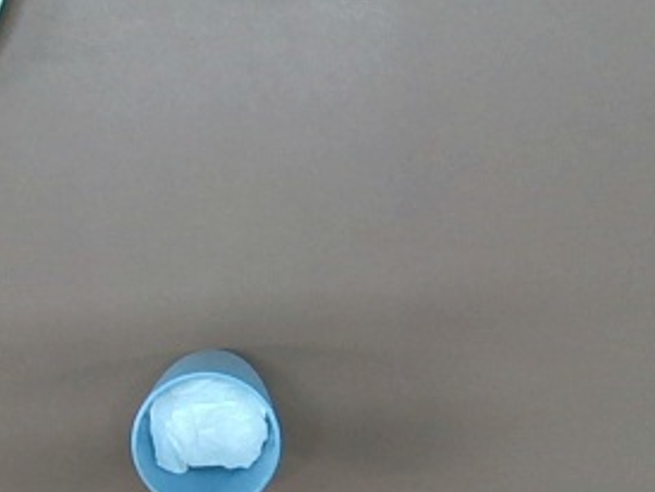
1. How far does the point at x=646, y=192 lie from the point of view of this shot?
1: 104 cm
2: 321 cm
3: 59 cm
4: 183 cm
3
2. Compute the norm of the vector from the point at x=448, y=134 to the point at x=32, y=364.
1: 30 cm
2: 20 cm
1
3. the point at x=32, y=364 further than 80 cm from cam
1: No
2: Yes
1
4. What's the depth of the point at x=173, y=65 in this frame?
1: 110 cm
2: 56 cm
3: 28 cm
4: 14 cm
2
